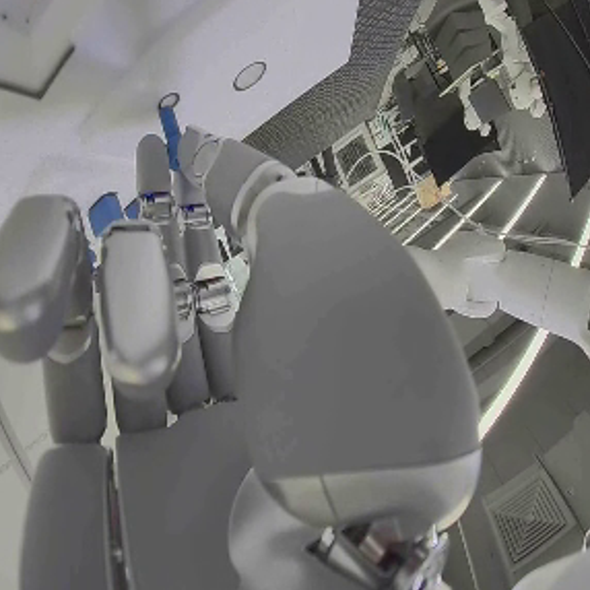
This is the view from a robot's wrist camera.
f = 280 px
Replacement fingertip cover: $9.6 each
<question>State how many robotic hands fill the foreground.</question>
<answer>One hand</answer>
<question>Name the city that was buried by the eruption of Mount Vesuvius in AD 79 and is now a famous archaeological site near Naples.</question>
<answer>The city was Pompeii.</answer>
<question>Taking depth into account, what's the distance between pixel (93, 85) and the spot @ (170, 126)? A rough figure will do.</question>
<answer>The vector from pixel (93, 85) to the spot @ (170, 126) has a length of 5 centimeters.</answer>
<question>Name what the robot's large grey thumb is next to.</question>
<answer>The robot's other fingers</answer>
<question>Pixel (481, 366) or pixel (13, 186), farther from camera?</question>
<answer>From the camera's viewpoint, the farther of pixel (481, 366) and pixel (13, 186) is pixel (481, 366).</answer>
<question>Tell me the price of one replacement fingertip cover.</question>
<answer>$9.6</answer>
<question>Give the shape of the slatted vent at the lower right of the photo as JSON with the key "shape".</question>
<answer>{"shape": "square"}</answer>
